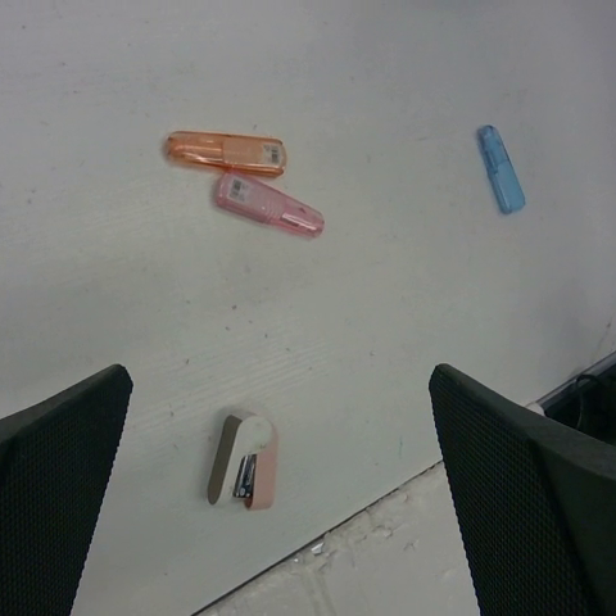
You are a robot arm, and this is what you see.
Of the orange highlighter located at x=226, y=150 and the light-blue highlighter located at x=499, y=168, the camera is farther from the light-blue highlighter.
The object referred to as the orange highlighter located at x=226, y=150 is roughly 0.086 meters long.
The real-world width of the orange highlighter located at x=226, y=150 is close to 0.025 meters.
